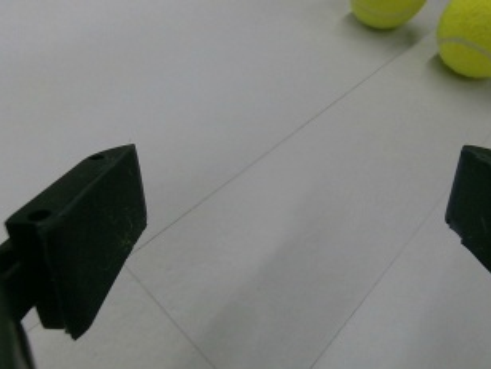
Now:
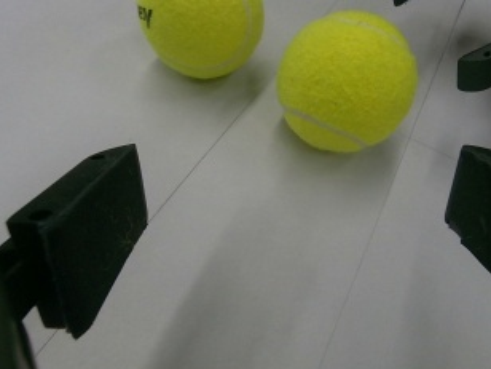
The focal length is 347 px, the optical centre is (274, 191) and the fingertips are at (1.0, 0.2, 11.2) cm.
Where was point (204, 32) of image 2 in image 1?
out of view
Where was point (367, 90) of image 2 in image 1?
out of view
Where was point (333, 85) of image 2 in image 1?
[486, 15]
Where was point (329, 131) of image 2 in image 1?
[475, 51]
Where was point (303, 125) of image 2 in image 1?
[456, 48]
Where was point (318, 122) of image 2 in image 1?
[468, 43]
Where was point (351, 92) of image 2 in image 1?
out of view
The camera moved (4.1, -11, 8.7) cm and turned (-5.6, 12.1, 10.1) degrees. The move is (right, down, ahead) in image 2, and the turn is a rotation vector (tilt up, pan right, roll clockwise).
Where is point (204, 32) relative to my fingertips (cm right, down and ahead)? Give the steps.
Match in image 1: out of view, so can't triangulate
Depth by eye ≈ 16.4 cm
Right of the camera = (x - centre x) * depth / focal length = (204 - 274) * 16.4 / 347 = -3.3 cm
Down from the camera = (y - centre y) * depth / focal length = (32 - 191) * 16.4 / 347 = -7.5 cm
Offset = (right, down, depth) - fingertips = (-3.3, -7.5, 16.4) - (1.0, 0.2, 11.2) = (-4.3, -7.7, 5.2) cm
If I closed now, would that point be between the fingertips? no
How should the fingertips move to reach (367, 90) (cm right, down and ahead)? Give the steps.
Match in image 1: out of view, so can't triangulate
Depth by eye ≈ 14.3 cm
Right of the camera = (x - centre x) * depth / focal length = (367 - 274) * 14.3 / 347 = 3.8 cm
Down from the camera = (y - centre y) * depth / focal length = (90 - 191) * 14.3 / 347 = -4.2 cm
Offset = (right, down, depth) - fingertips = (3.8, -4.2, 14.3) - (1.0, 0.2, 11.2) = (2.8, -4.4, 3.1) cm
If I closed now, would that point be between the fingertips? no
